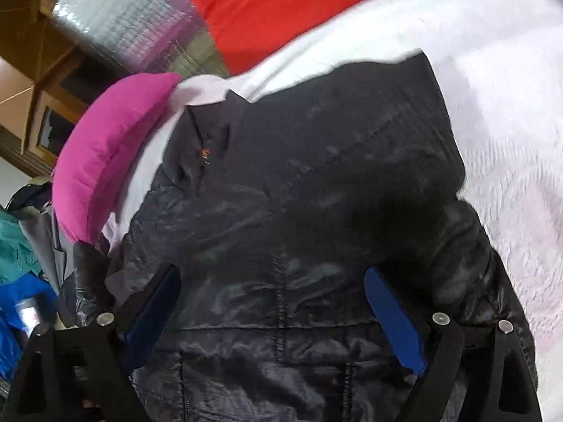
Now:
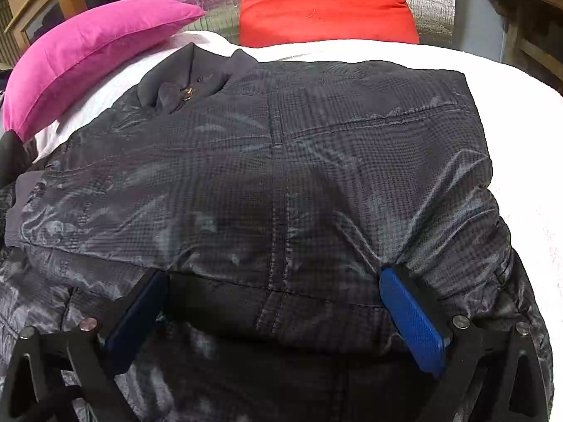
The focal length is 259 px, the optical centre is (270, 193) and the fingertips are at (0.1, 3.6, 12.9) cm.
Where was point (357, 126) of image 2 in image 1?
[329, 167]
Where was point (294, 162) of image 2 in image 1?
[289, 217]
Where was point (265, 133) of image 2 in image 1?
[263, 197]
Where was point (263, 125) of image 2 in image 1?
[261, 190]
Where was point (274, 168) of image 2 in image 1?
[276, 228]
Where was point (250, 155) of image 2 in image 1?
[258, 222]
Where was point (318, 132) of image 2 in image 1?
[300, 183]
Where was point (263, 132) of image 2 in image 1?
[262, 197]
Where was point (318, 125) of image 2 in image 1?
[299, 176]
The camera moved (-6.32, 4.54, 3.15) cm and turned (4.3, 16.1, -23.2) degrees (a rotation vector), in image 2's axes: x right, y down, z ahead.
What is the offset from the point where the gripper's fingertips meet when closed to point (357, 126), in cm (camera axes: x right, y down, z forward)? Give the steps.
Same point in image 1: (329, 167)
Lens distortion: small
Without the rotation = (329, 167) rotated by (-4.3, -16.1, 23.2) degrees = (258, 197)
Shift in x = 258 - 357 = -99 px
Pixels from centre = 258 - 270 = -12 px
Depth = (focal length · move right - pixels from centre · move ahead) / shift = (259 · (-6.32) - (-12) · 3.15) / (-99) = (-1636.88 - (-37.8)) / (-99) = -1599.08 / (-99) = 16.2 cm
Right of the camera ≈ 5.8 cm
Down from the camera ≈ -4.4 cm
From the fingertips = (right, down, depth) - fingertips = (5.8, -4.4, 16.2) - (0.1, 3.6, 12.9) = (5.7, -8.0, 3.3) cm
Between the fingers? no
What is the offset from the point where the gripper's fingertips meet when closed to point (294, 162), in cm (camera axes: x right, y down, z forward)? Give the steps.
Same point in image 1: (289, 217)
Lens distortion: small
Without the rotation = (289, 217) rotated by (-4.3, -16.1, 23.2) degrees = (202, 228)
Shift in x = 202 - 294 = -92 px
Pixels from centre = 202 - 270 = -68 px
Depth = (focal length · move right - pixels from centre · move ahead) / shift = (259 · (-6.32) - (-68) · 3.15) / (-92) = (-1636.88 - (-214.2)) / (-92) = -1422.68 / (-92) = 15.5 cm
Right of the camera = (x - centre x) · depth / focal length = (294 - 270) · 15.5 / 259 = 1.4 cm
Down from the camera = (y - centre y) · depth / focal length = (162 - 193) · 15.5 / 259 = -1.9 cm
From the fingertips = (right, down, depth) - fingertips = (1.4, -1.9, 15.5) - (0.1, 3.6, 12.9) = (1.3, -5.5, 2.6) cm
Between the fingers? no
